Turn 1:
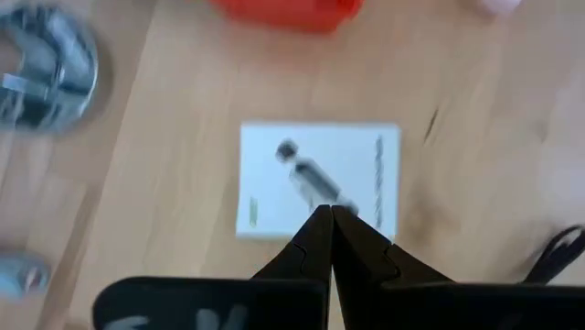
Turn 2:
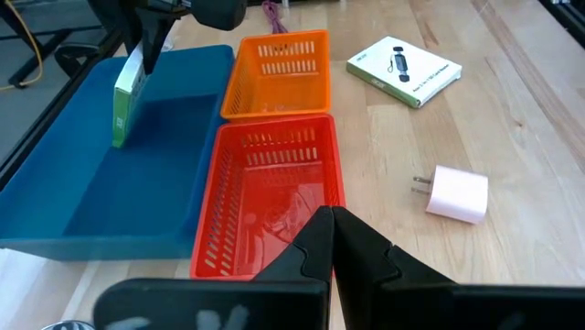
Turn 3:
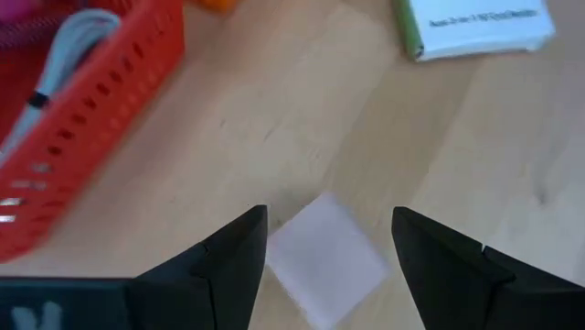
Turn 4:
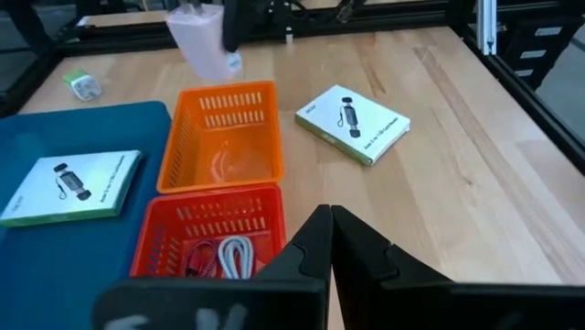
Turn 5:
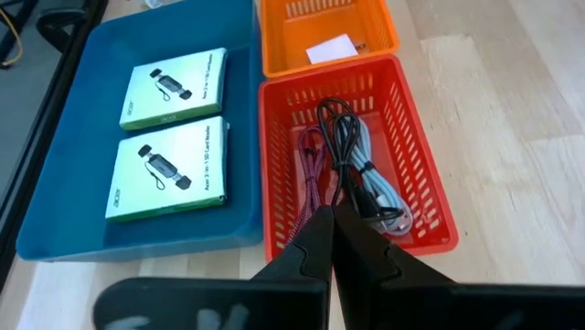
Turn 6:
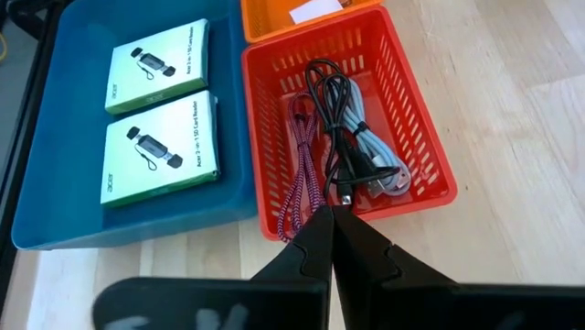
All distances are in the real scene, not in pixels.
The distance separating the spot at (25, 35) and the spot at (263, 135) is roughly 47 centimetres.
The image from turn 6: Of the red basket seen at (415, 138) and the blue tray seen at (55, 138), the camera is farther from the blue tray.
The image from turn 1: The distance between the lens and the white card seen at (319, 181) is 21 centimetres.
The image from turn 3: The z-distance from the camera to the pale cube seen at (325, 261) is 12 centimetres.
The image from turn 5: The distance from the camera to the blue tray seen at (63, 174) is 25 centimetres.
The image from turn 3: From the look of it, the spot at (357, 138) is 16 centimetres from the camera.
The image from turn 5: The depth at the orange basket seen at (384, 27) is 25 centimetres.
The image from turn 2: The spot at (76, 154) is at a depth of 33 centimetres.
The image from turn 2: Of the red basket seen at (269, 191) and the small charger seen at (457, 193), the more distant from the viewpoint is the red basket.
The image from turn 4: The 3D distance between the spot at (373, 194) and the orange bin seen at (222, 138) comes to 20 centimetres.
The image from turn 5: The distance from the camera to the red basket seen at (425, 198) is 19 centimetres.
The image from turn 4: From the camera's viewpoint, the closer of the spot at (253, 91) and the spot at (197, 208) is the spot at (197, 208).
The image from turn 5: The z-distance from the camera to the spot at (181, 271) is 24 centimetres.
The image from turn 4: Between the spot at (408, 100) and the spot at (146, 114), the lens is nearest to the spot at (146, 114).
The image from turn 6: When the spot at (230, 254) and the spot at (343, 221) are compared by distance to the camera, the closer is the spot at (343, 221).
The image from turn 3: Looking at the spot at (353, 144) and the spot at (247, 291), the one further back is the spot at (353, 144).
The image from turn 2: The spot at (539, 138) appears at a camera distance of 30 centimetres.
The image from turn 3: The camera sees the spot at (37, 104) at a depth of 12 centimetres.
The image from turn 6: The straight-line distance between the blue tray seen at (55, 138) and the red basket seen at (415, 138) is 29 centimetres.
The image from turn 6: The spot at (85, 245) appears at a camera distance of 22 centimetres.
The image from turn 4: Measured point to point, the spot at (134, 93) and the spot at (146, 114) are 16 centimetres apart.
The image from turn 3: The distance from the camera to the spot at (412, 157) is 16 centimetres.
